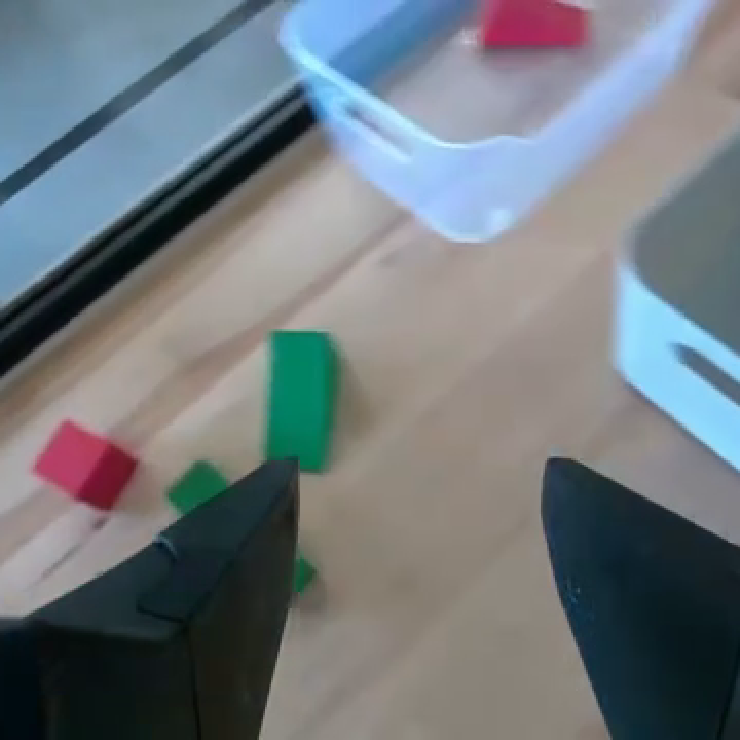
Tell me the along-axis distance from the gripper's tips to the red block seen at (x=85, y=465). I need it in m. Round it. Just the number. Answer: 0.18
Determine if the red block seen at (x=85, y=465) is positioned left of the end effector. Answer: Yes
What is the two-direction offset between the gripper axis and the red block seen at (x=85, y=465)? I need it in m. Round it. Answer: left: 0.14, down: 0.09
